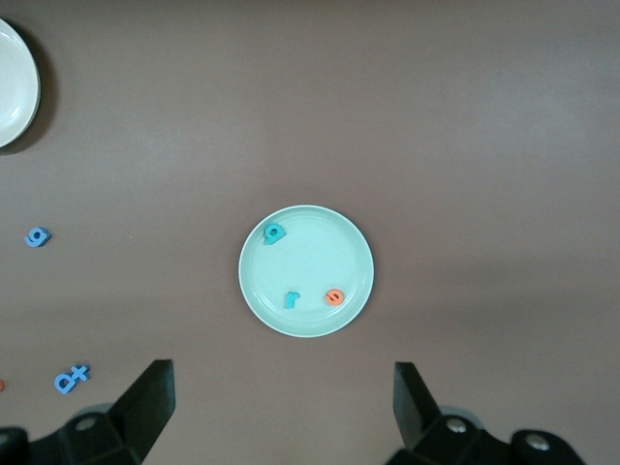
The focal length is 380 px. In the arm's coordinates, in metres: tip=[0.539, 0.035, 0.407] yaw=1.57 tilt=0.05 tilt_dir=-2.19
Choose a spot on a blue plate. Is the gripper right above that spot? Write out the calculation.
Blue plate: at (304, 252)
Where the gripper would land: (313, 249)
Offset right in the picture ≈ -0.012 m
Offset up in the picture ≈ -0.004 m
Picture right, in the arm's axes = (cos(yaw), sin(yaw)) = (cos(1.57), sin(1.57)) = (0.001, 1.000)
Picture up, in the arm's axes = (-sin(yaw), cos(yaw)) = (-1.000, 0.001)
Move = offset right × picture right + offset up × picture up = -0.012 × (0.001, 1.000) + (-0.004) × (-1.000, 0.001) = (0.004, -0.012) m
Goal = tip + move = (0.539, 0.035) + (0.004, -0.012) = (0.543, 0.023) m
Length of the move = √(0.004² + (-0.012)²) = 0.013 m
Lined up (within 0.02 m)? 0.013 < 0.02, so yes
